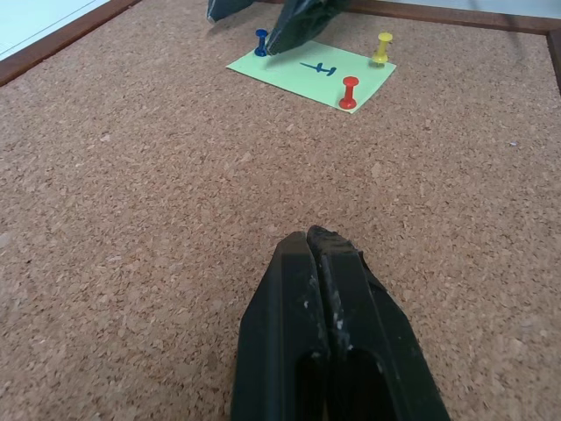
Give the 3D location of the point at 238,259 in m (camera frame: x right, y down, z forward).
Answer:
(-0.013, 0.013, 0.104)

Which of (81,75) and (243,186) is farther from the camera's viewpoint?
(81,75)

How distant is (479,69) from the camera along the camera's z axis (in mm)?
169

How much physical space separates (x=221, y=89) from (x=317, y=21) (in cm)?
6.1

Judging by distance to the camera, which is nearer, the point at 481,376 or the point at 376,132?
the point at 481,376

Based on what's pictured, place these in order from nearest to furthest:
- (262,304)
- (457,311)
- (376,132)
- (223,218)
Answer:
(262,304), (457,311), (223,218), (376,132)

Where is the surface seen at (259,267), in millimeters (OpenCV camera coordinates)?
(-7, 16, 103)

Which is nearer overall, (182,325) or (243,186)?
(182,325)

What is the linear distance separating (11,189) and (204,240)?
80mm

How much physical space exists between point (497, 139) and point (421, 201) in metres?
0.05

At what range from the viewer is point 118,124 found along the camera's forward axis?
148 mm

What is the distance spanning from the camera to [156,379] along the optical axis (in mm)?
84

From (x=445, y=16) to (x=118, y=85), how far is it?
0.635 feet

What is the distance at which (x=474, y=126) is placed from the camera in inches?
5.55

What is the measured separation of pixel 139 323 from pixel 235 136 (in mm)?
81

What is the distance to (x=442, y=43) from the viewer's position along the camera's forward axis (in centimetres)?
18.7

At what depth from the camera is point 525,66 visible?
0.17 meters

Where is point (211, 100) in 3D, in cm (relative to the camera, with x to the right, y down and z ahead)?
(-3.2, -5.3, 15.8)

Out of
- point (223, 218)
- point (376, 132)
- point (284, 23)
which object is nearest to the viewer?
point (223, 218)

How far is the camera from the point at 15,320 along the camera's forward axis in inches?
3.71

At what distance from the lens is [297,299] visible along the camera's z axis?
6.6cm

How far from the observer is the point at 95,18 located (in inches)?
8.65

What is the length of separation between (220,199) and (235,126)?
0.04 m
